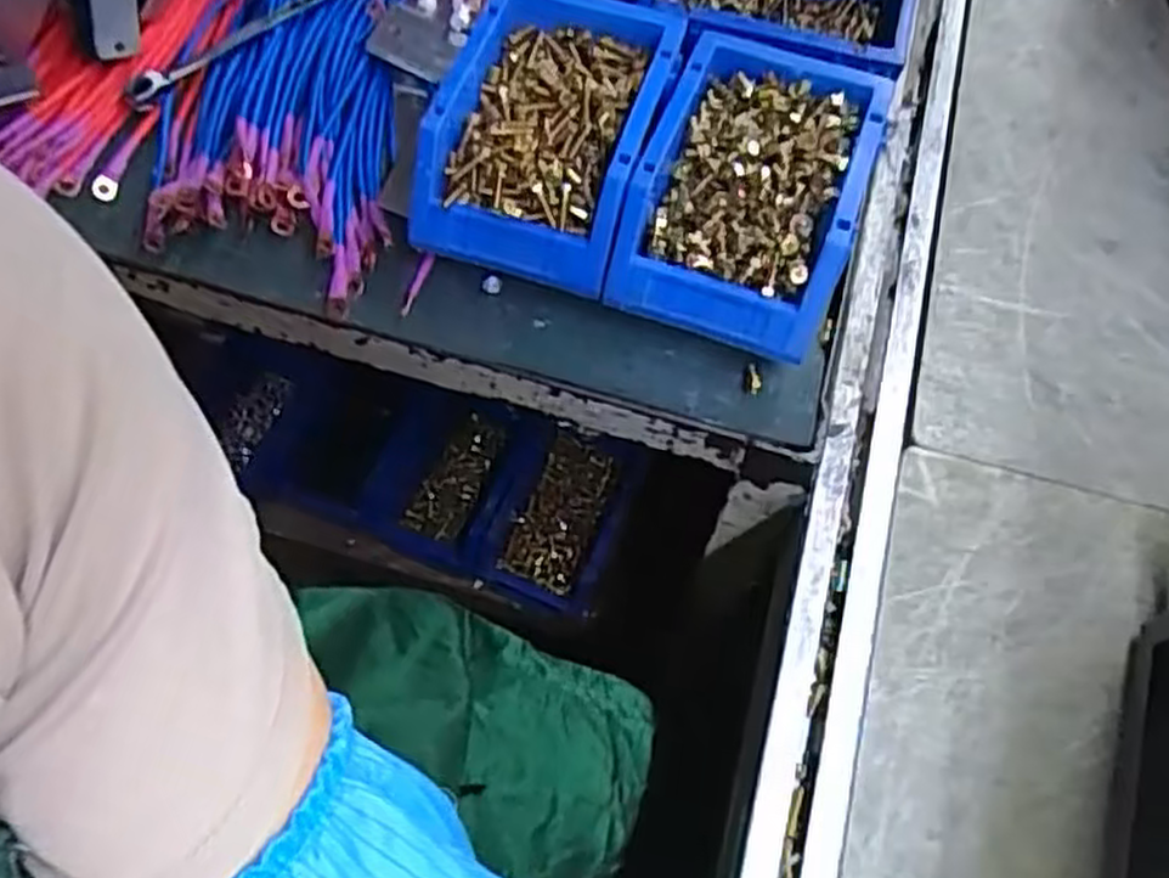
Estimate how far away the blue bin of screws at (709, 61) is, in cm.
48.4
